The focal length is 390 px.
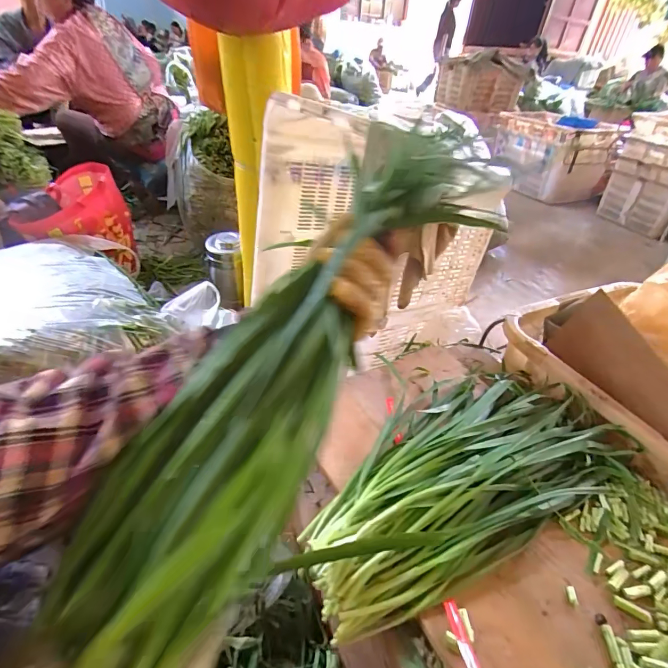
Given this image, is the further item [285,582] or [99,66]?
[99,66]

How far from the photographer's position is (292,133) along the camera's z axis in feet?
2.853

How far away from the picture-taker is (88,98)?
1.624 metres

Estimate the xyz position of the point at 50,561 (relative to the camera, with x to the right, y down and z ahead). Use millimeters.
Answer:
(-228, 183, 312)

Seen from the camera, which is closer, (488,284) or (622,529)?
(622,529)

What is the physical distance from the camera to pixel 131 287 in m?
1.010

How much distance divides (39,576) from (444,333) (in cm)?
74.6

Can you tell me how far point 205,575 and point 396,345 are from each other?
64.2 centimetres

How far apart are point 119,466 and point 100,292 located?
0.814 meters

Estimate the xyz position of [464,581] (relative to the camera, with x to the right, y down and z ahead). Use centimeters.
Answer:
(13.2, 25.2, 39.4)

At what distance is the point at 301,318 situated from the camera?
0.237 metres

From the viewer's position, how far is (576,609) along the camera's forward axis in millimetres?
385

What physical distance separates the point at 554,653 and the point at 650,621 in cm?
10.8

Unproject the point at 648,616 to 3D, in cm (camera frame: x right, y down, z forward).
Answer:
(30.9, 27.7, 38.1)

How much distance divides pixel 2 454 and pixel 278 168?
85.1 centimetres

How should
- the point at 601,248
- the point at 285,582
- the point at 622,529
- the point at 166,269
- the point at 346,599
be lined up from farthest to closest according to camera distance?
the point at 601,248 → the point at 166,269 → the point at 285,582 → the point at 622,529 → the point at 346,599

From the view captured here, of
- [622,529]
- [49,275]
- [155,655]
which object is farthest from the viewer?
[49,275]

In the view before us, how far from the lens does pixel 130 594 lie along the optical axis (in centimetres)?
18.9

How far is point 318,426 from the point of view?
23.3 cm

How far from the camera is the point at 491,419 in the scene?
0.527 m

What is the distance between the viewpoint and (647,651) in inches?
13.98

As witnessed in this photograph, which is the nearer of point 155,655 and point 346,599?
point 155,655

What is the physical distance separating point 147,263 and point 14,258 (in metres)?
0.521
